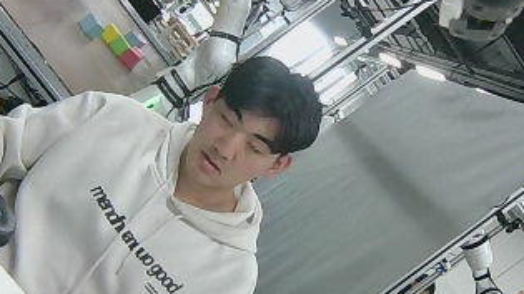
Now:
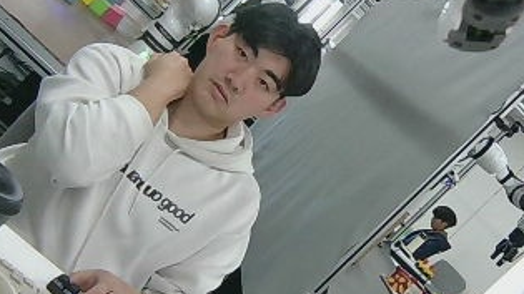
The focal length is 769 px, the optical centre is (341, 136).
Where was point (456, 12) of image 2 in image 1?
moved
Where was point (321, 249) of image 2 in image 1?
out of view
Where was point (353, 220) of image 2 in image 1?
out of view
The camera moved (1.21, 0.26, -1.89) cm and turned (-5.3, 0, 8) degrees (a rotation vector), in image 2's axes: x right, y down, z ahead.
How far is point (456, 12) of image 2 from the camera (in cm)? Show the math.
In image 1: it moved, so can't triangulate
Depth by eye ≈ 19.9 cm
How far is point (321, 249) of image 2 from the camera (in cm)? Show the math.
In image 1: out of view, so can't triangulate
Depth by eye ≈ 252.1 cm
